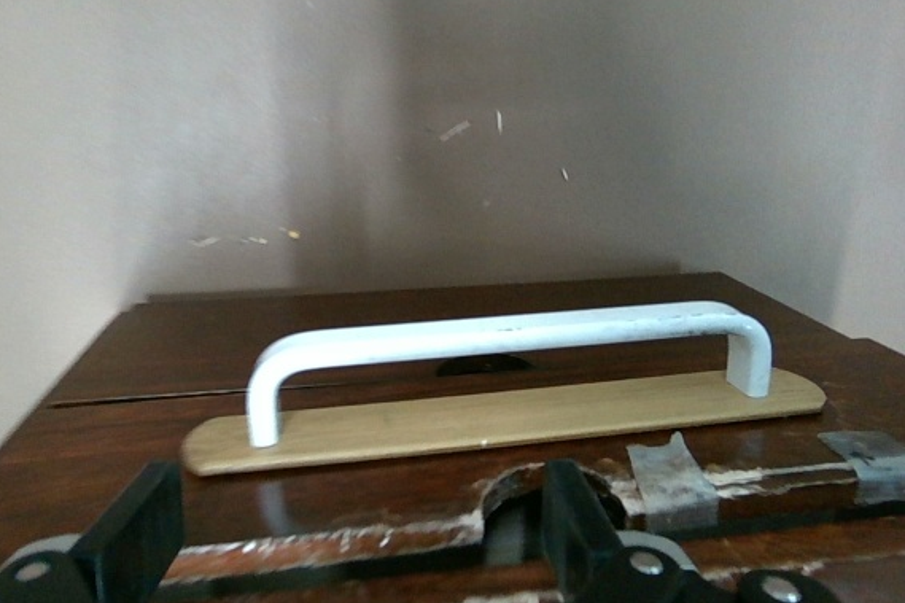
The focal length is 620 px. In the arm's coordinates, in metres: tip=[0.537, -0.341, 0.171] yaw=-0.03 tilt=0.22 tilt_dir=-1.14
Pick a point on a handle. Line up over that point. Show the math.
Handle: at (380, 344)
Where the gripper would land: (359, 434)
Offset right in the picture ≈ 0.007 m
Offset up in the picture ≈ 0.026 m
Picture right, in the arm's axes = (cos(yaw), sin(yaw)) = (cos(-0.03), sin(-0.03)) = (1.000, -0.030)
Picture up, in the arm's axes = (-sin(yaw), cos(yaw)) = (0.030, 1.000)
Move = offset right × picture right + offset up × picture up = 0.007 × (1.000, -0.030) + 0.026 × (0.030, 1.000) = (0.008, 0.026) m
Goal = tip + move = (0.537, -0.341) + (0.008, 0.026) = (0.545, -0.315) m
Length of the move = √(0.008² + 0.026²) = 0.027 m
Lined up to begin with (within 0.02 m)? 0.027 ≥ 0.02, so no
